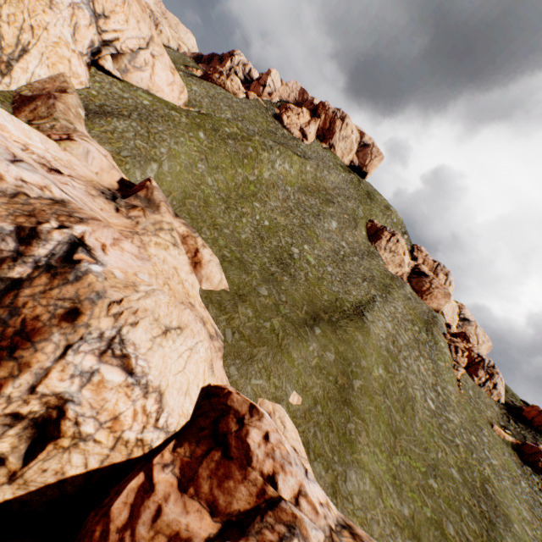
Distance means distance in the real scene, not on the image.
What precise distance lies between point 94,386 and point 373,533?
56.8 ft

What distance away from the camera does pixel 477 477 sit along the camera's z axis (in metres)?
26.3

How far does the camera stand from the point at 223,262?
2670 cm

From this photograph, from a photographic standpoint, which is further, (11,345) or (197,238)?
(197,238)

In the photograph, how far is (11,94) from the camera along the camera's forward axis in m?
22.5

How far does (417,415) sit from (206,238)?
28544mm

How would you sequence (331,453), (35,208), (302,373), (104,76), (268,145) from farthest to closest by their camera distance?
1. (268,145)
2. (104,76)
3. (302,373)
4. (331,453)
5. (35,208)

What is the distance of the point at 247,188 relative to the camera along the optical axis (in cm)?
4044

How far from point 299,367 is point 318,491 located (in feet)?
36.1

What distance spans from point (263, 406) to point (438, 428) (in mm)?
23474

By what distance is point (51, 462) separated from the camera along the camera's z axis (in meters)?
8.43

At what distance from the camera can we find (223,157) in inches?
1512

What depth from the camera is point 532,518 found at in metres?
26.4

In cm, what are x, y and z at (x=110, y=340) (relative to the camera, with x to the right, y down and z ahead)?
(-536, 233, 905)

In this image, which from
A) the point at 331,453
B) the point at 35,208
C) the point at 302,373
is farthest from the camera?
the point at 302,373

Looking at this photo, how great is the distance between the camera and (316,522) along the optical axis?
9.41 meters

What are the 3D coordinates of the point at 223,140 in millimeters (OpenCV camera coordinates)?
(-7040, -19599, 40594)

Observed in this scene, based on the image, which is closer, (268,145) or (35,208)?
(35,208)

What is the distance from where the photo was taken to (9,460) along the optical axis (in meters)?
8.02

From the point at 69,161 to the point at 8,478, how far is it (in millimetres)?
18905

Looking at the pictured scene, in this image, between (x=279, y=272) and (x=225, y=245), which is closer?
(x=225, y=245)

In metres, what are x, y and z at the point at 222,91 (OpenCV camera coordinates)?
(-11.93, -44.08, 66.38)

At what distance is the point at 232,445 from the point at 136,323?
5882mm
